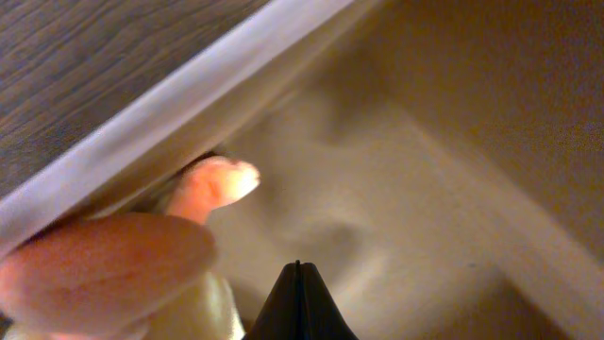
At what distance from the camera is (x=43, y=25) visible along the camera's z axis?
0.397ft

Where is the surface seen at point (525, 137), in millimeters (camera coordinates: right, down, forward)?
(102, -15, 139)

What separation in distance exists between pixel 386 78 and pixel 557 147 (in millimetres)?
87

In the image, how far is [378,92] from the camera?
133 mm

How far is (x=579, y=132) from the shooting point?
140mm

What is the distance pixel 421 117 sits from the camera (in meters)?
0.136

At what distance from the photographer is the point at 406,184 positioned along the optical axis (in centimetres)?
14.0

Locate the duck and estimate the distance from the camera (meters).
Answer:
(99,272), 0.105 meters

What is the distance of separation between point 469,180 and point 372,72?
0.221 feet

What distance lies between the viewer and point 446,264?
14.7cm

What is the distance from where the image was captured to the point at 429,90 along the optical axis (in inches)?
5.27

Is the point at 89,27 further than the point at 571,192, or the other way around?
the point at 571,192

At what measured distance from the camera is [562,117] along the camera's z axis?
138 millimetres

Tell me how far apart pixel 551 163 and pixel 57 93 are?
0.220m

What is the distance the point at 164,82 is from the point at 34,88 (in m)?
0.053

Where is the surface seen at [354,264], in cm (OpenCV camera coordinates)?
(2.4, 4.4, 14.5)
